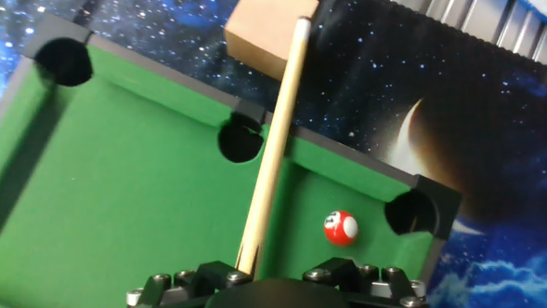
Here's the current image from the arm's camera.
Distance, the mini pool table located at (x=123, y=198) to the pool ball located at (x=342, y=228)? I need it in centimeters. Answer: 16.4 cm.
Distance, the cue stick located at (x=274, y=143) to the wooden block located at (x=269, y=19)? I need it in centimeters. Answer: 10.9 cm.
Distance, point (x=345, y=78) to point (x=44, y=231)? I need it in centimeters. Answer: 28.1 cm.
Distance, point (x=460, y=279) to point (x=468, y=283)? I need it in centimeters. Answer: 0.8 cm.
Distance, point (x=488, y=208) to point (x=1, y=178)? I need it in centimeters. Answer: 40.4 cm.
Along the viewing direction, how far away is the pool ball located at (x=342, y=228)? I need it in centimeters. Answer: 30.1 cm.
